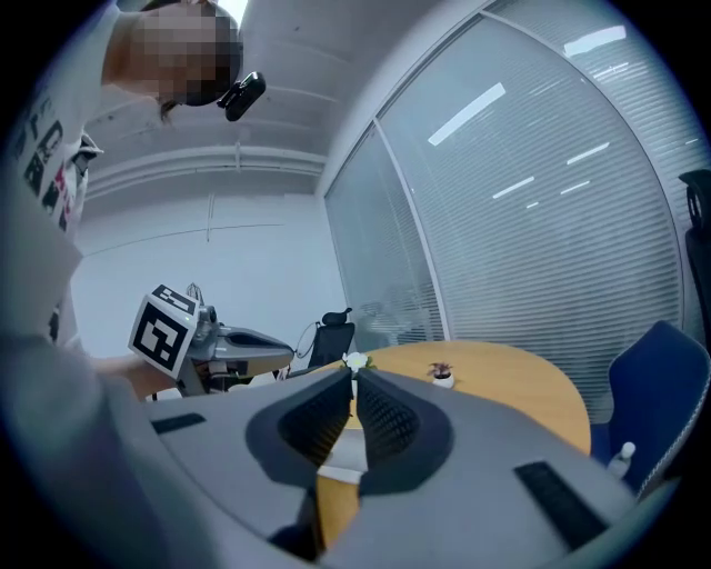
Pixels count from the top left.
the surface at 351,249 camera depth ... 1.57 m
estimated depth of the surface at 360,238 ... 1.42 m
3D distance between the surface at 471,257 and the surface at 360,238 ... 0.93 m
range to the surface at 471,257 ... 0.69 m
